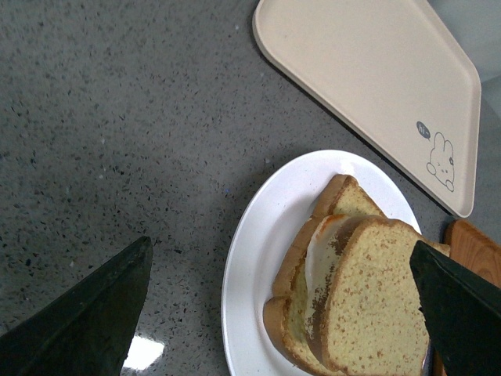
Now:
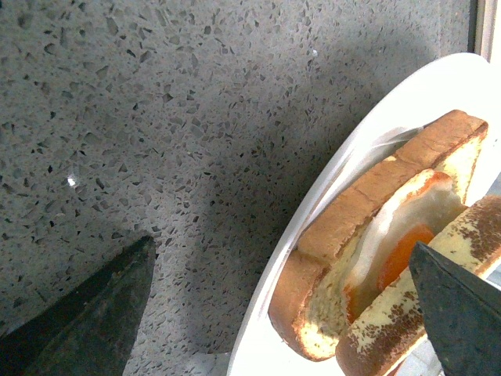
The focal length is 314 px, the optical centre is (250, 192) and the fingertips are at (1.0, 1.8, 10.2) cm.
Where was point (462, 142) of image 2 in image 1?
[340, 193]
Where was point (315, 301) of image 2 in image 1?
[294, 324]
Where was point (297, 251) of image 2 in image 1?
[272, 298]
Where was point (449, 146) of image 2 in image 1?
[333, 198]
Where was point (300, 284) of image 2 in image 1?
[276, 315]
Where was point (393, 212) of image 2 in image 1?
[312, 250]
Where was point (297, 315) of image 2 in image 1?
[283, 336]
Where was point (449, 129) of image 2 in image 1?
[332, 188]
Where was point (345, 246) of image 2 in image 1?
[295, 281]
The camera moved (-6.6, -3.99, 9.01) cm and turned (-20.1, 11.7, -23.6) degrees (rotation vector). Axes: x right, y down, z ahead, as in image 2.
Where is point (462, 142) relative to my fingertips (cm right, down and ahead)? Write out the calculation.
Same point in image 1: (340, 193)
Lens distortion: small
Without the rotation = (340, 193) rotated by (20.1, -11.7, 23.6) degrees = (292, 107)
Parallax in x = 292 − 462 = -170 px
Pixels from centre = 292 − 250 = 42 px
Depth = (focal length × move right − pixels from centre × move ahead) / parallax = (314 × (-6.6) − 42 × 9.01) / (-170) = (-2072.4 − 378.42) / (-170) = -2450.82 / (-170) = 14.4 cm
Right of the camera ≈ 9.9 cm
Down from the camera ≈ -2.3 cm
From the fingertips = (right, down, depth) − fingertips = (9.9, -2.3, 14.4) − (1.0, 1.8, 10.2) = (8.9, -4.1, 4.2) cm
If I closed now, would that point be between the fingertips? no
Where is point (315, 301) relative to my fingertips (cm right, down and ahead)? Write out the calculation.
Same point in image 1: (294, 324)
Lens distortion: small
Without the rotation = (294, 324) rotated by (20.1, -11.7, 23.6) degrees = (199, 203)
Parallax in x = 199 − 315 = -116 px
Pixels from centre = 199 − 250 = -51 px
Depth = (focal length × move right − pixels from centre × move ahead) / parallax = (314 × (-6.6) − (-51) × 9.01) / (-116) = (-2072.4 − (-459.51)) / (-116) = -1612.89 / (-116) = 13.9 cm
Right of the camera = (x − centre x) × depth / focal length = (315 − 250) × 13.9 / 314 = 2.9 cm
Down from the camera = (y − centre y) × depth / focal length = (301 − 192) × 13.9 / 314 = 4.8 cm
From the fingertips = (right, down, depth) − fingertips = (2.9, 4.8, 13.9) − (1.0, 1.8, 10.2) = (1.9, 3.0, 3.7) cm
If I closed now, would that point be between the fingertips? no
